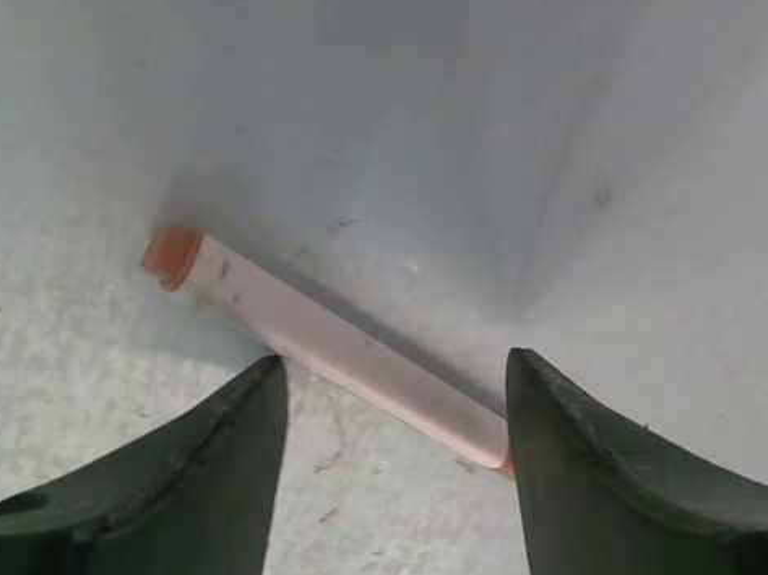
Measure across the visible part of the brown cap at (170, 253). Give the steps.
Physical size ≈ 1.1 cm
Opposite edges: (159, 278), (184, 227)
Size in the image = √((184 − 159)² + (278 − 227)²) = 57 px
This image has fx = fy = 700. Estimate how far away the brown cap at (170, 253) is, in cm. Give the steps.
Distance from the camera = focal length × physical size / size in the image = 700 × 1.1 / 57 = 13.5 cm
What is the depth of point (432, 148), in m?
0.133
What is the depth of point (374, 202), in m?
0.136
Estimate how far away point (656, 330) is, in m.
0.168
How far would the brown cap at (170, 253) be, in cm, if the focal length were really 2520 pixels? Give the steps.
Distance from the camera = focal length × physical size / size in the image = 2520 × 1.1 / 57 = 48.6 cm
